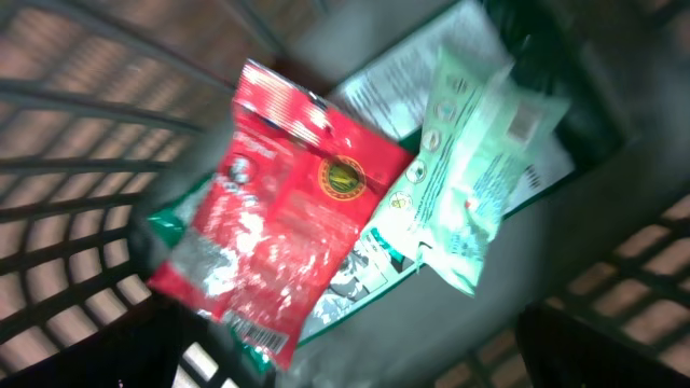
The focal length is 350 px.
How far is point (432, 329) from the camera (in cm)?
24.8
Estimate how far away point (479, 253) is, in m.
0.21
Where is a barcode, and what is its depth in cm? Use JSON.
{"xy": [525, 120], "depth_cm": 20.0}
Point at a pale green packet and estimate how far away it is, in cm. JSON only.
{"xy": [490, 120], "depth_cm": 19.7}
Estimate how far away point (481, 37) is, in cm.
21.9
